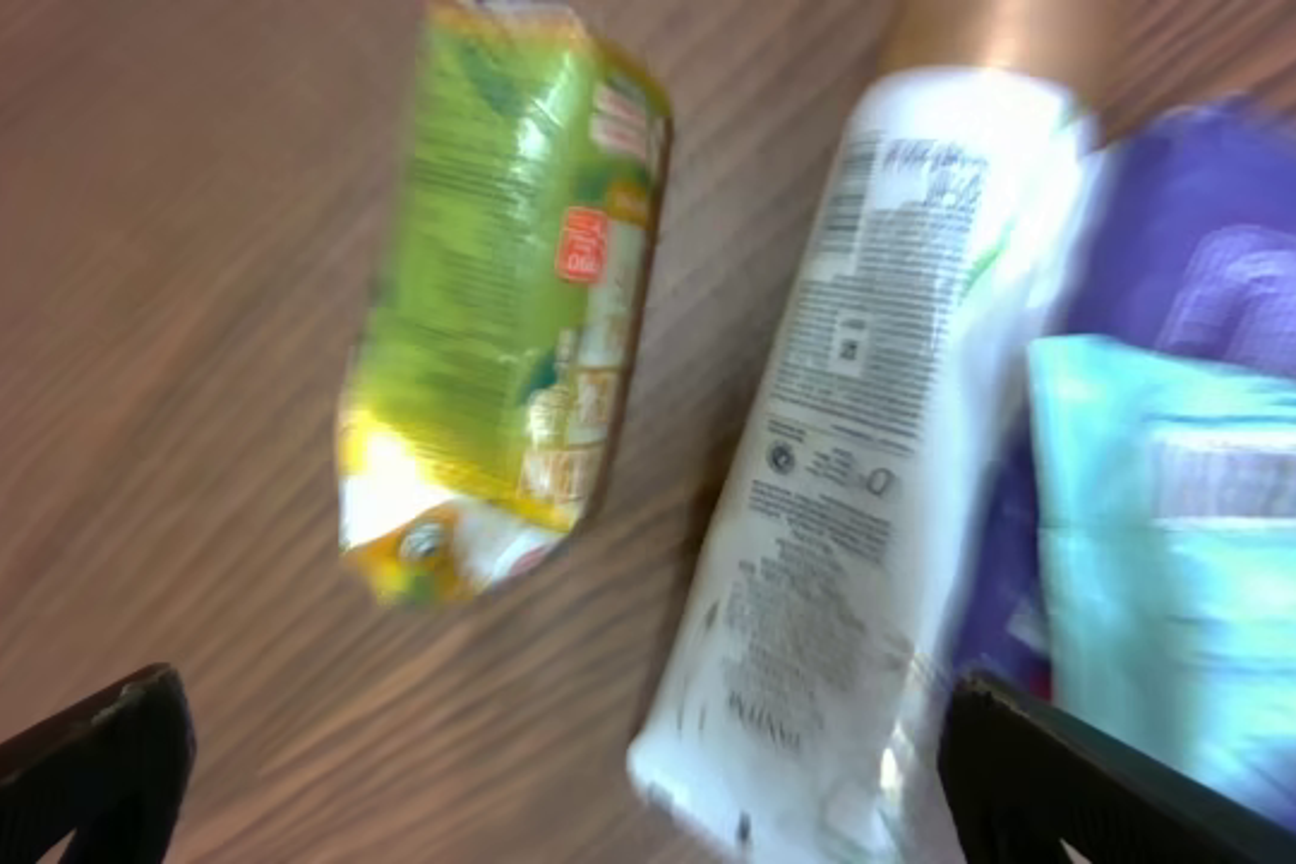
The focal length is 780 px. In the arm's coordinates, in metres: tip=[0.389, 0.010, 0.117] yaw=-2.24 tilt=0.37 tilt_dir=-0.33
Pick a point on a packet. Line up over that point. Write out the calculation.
Packet: at (481, 406)
Spot straight below the gripper: (621, 516)
Error right in the picture ≈ -0.031 m
Error up in the picture ≈ 0.033 m
Picture right, in the arm's axes = (cos(yaw), sin(yaw)) = (cos(-2.24), sin(-2.24)) = (-0.620, -0.784)
Picture up, in the arm's axes = (-sin(yaw), cos(yaw)) = (0.784, -0.620)
Move = error right × picture right + error up × picture up = -0.031 × (-0.620, -0.784) + 0.033 × (0.784, -0.620) = (0.045, 0.004) m
New position = tip + move = (0.389, 0.010) + (0.045, 0.004) = (0.434, 0.014) m
Length of the move = √(0.045² + 0.004²) = 0.045 m
Lined up before moving (within 0.02 m)? 0.045 ≥ 0.02, so no
